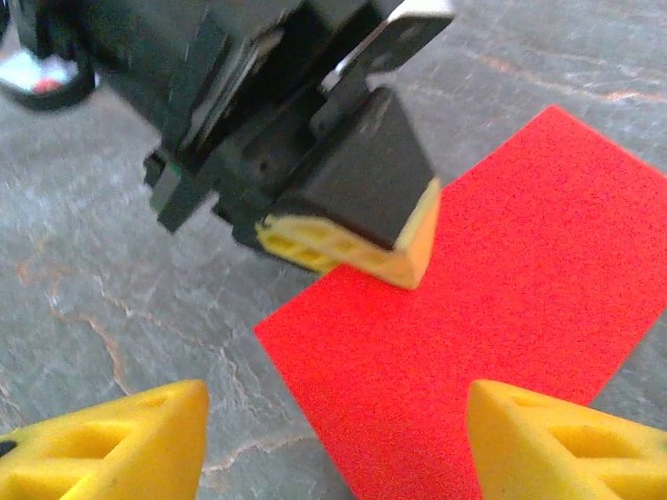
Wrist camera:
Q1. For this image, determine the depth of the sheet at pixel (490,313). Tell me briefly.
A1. In this image, the depth of the sheet at pixel (490,313) is roughly 15.6 cm.

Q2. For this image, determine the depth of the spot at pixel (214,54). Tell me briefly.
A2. In this image, the depth of the spot at pixel (214,54) is roughly 8.4 cm.

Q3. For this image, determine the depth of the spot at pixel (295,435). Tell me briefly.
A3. In this image, the depth of the spot at pixel (295,435) is roughly 15.3 cm.

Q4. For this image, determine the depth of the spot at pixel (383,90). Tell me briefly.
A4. In this image, the depth of the spot at pixel (383,90) is roughly 13.5 cm.

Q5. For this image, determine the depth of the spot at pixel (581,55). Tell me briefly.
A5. In this image, the depth of the spot at pixel (581,55) is roughly 27.2 cm.

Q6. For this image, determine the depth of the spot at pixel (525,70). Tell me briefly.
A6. In this image, the depth of the spot at pixel (525,70) is roughly 26.7 cm.

